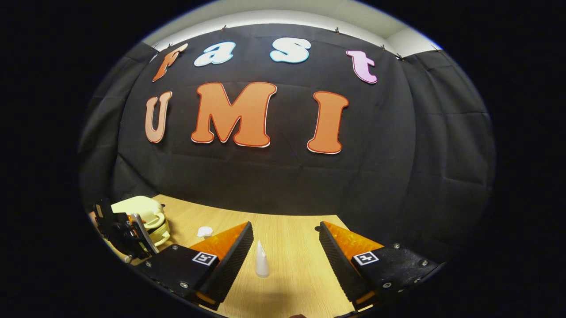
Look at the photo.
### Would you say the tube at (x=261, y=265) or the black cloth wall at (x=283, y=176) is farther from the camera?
black cloth wall

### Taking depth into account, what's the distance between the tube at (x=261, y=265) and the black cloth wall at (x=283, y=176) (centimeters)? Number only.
41.5

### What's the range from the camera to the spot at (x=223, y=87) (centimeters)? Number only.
48.2

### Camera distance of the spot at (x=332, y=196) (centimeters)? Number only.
64.8

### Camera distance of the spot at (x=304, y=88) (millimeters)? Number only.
512

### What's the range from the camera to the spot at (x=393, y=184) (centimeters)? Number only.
63.8

